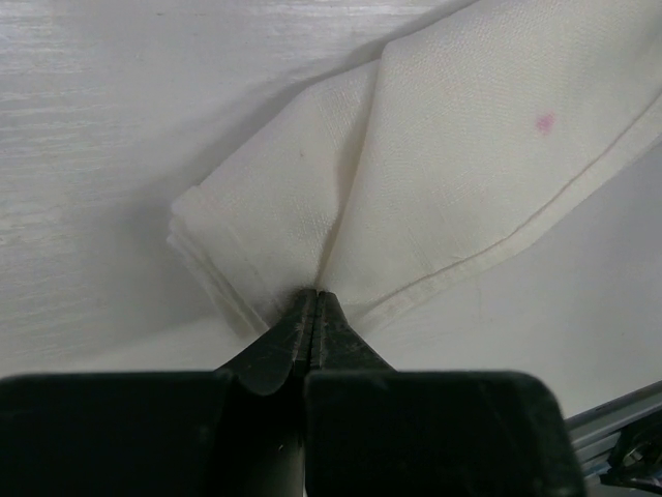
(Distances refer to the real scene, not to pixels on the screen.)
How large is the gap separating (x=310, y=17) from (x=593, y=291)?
0.717ft

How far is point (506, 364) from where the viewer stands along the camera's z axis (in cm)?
23.8

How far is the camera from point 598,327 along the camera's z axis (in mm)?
257

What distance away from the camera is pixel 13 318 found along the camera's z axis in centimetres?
12.4

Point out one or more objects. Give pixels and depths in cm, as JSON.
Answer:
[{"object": "white tabletop", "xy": [104, 124], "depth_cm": 11.1}, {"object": "thin cream-white woven cloth napkin", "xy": [465, 155], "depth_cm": 15.4}]

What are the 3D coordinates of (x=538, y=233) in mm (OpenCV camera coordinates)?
(97, -10, 191)

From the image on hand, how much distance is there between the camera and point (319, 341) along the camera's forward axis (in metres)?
0.096

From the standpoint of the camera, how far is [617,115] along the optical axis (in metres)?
0.174

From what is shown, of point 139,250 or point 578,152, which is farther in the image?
point 578,152

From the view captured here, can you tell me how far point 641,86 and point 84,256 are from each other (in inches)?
8.90

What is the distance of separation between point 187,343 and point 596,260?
0.216 metres

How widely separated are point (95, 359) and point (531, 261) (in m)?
0.196

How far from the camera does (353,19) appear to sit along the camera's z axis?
122 mm

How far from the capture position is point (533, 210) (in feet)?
0.599

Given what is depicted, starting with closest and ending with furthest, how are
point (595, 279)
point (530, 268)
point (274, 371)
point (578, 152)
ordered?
1. point (274, 371)
2. point (578, 152)
3. point (530, 268)
4. point (595, 279)

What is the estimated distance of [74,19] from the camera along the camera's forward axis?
3.88 inches

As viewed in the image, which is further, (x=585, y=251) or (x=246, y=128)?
(x=585, y=251)

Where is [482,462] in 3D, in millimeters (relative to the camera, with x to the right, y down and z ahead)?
(11, 15, 30)
